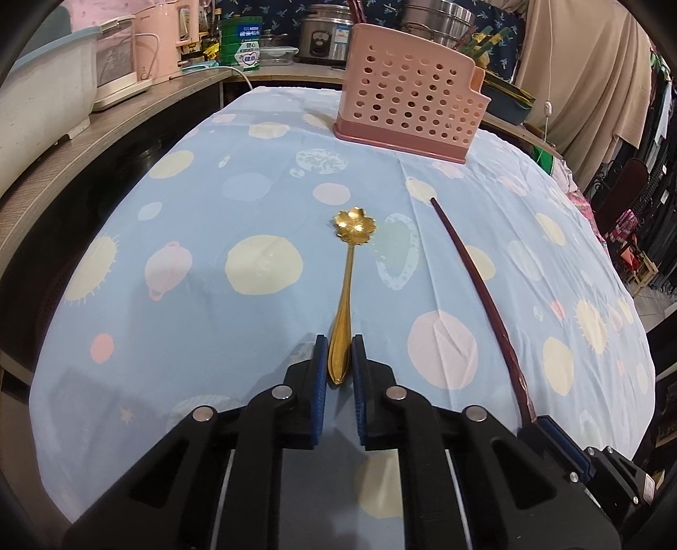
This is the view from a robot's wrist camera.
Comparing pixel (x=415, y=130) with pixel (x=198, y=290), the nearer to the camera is pixel (x=198, y=290).
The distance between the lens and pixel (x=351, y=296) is 0.15 metres.
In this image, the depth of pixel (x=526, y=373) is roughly 0.13 metres.
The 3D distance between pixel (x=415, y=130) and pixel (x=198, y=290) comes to 0.28 metres.
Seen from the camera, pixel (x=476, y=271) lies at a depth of 0.17 metres.
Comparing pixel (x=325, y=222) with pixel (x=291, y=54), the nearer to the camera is pixel (x=325, y=222).
